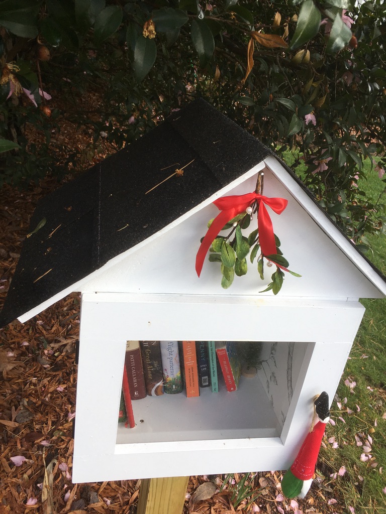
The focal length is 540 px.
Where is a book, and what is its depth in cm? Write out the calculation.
Location: (127, 400)
Endpoints: (123, 364), (130, 427)
Apparent size = sqrt((130 - 123)^2 + (427 - 364)^2) = 63 px
Physical size ≈ 10.6 cm
Distance from the camera = focal length * physical size / apparent size = 540 * 10.6 / 63 = 90.9 cm
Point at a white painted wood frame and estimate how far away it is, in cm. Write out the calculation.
Location: (200, 326)
Endpoints: (77, 414), (352, 340)
Apparent size = sqrt((352 - 77)^2 + (414 - 340)^2) = 285 px
Physical size ≈ 41.4 cm
Distance from the camera = focal length * physical size / apparent size = 540 * 41.4 / 285 = 78.4 cm
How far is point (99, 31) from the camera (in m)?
0.654
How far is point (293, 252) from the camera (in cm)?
73.6
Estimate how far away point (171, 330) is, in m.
0.734
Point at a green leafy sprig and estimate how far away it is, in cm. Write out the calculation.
Location: (240, 251)
Endpoints: (208, 225), (282, 281)
Apparent size = sqrt((282 - 208)^2 + (281 - 225)^2) = 93 px
Physical size ≈ 12.0 cm
Distance from the camera = focal length * physical size / apparent size = 540 * 12.0 / 93 = 69.7 cm
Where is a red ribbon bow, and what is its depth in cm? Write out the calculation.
Location: (235, 209)
Endpoints: (198, 248), (287, 200)
Apparent size = sqrt((287 - 198)^2 + (248 - 200)^2) = 101 px
Physical size ≈ 12.5 cm
Distance from the camera = focal length * physical size / apparent size = 540 * 12.5 / 101 = 66.8 cm
